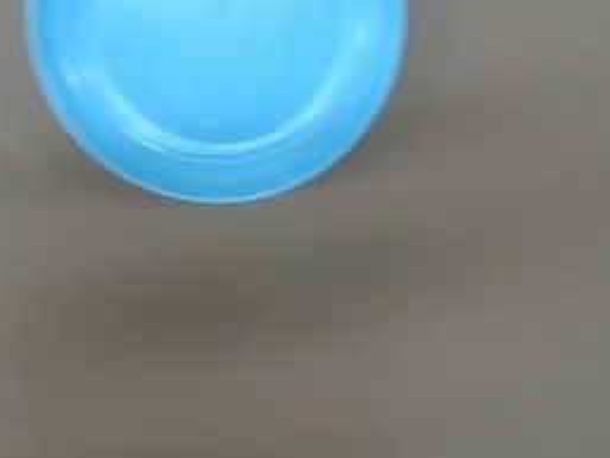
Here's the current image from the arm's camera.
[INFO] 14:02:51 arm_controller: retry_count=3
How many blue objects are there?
Just one
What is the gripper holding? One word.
Nothing
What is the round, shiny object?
It looks like a blue plate or shallow dish.
The round medium-blue plate at (217, 15) from the spot at pixel (176, 447), distance? Tell me briefly.
approx 10 in
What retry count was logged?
The logged retry count was 3.
